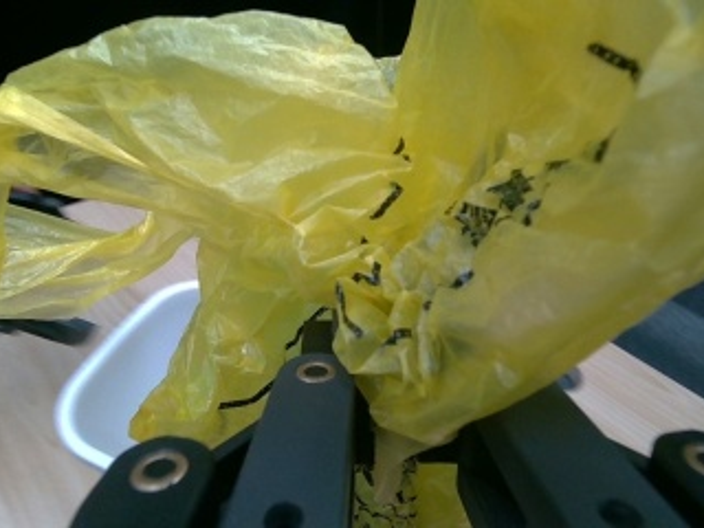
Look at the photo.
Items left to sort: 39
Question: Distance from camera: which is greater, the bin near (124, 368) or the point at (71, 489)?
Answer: bin near (124, 368)

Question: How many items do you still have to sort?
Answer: I have 39 items left to sort.

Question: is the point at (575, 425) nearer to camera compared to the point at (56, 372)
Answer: Yes

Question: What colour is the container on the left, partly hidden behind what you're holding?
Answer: The container is white.

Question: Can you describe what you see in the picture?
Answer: A dark gripper is pinching a crumpled, translucent yellow plastic bag with black printing, above a light wooden surface with a white container on it.

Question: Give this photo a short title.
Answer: Gripper holding a crumpled bag

